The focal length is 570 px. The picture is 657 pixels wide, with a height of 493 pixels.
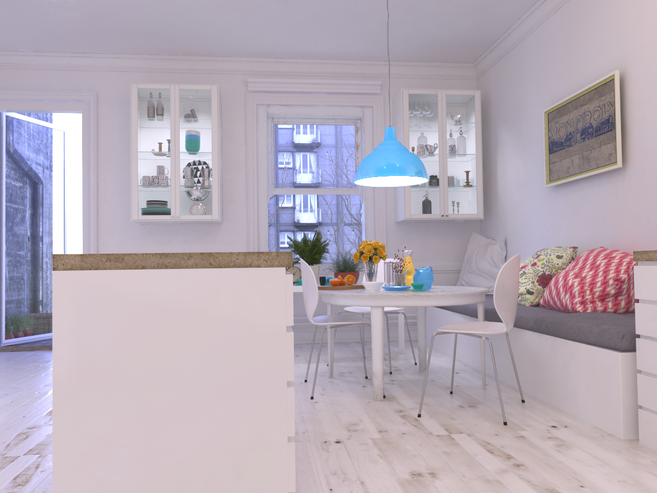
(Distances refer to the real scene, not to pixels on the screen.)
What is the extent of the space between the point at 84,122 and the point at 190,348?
16.1ft

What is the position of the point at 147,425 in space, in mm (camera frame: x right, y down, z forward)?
(-497, 492, 1561)

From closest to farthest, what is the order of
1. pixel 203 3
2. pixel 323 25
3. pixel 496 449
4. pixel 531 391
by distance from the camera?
pixel 496 449 → pixel 531 391 → pixel 203 3 → pixel 323 25

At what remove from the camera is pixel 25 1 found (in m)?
4.53

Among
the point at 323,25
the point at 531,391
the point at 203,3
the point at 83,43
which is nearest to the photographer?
the point at 531,391

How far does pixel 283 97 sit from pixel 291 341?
470 cm

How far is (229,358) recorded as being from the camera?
5.22ft

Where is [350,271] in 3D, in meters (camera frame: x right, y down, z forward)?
(0.20, 0.23, 5.21)

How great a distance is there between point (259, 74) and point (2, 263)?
10.7 feet

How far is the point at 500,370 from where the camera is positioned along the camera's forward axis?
386 centimetres

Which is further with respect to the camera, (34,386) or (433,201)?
(433,201)

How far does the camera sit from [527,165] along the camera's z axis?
5.05 meters

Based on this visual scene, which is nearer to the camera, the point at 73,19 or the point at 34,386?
the point at 34,386

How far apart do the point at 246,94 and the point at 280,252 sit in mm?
4600

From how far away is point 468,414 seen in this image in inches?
119

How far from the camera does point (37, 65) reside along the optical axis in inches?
222

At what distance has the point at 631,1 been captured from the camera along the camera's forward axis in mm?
3600

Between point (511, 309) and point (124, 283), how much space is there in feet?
6.84

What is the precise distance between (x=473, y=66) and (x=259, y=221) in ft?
9.30

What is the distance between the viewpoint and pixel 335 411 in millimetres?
3116

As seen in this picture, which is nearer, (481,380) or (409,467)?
(409,467)

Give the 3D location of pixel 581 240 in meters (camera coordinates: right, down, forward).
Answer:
(1.87, -0.04, 4.20)

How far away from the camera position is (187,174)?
5.40m
